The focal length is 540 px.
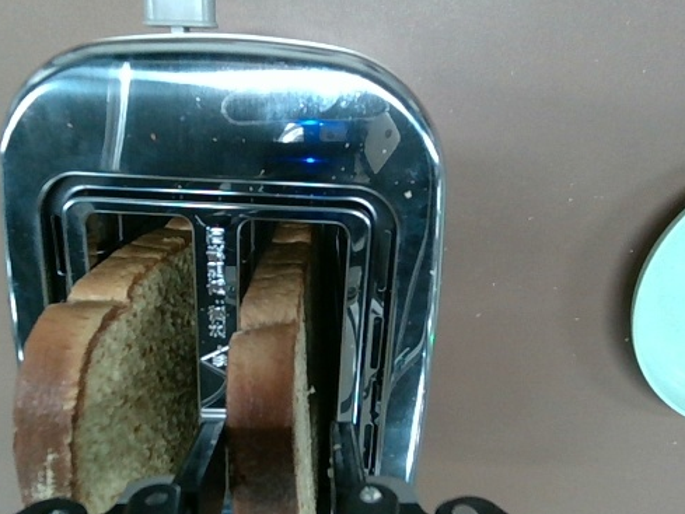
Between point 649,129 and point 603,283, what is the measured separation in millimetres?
106

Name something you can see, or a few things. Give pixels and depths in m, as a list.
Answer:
- toaster (404,199): 0.175 m
- bread slice (272,425): 0.148 m

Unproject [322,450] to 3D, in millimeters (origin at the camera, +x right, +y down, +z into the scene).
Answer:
(-8, 77, 217)

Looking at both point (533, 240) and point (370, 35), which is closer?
point (370, 35)

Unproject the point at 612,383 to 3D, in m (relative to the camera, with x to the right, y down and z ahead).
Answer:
(0.200, 0.093, 0.413)

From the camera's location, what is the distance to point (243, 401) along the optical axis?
14.9cm

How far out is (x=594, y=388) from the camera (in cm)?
41.4

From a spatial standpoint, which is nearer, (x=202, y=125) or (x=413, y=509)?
(x=413, y=509)

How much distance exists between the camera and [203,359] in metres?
0.193

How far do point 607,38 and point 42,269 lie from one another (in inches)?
13.18

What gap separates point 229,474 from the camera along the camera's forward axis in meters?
0.153

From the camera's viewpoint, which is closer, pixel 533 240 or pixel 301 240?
pixel 301 240

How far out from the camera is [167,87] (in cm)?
16.2

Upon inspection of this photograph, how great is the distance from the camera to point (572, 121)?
35.0 centimetres

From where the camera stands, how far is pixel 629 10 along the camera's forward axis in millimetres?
330

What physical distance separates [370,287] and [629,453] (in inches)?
14.03

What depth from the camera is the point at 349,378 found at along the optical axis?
198mm

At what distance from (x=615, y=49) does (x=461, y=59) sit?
0.094m
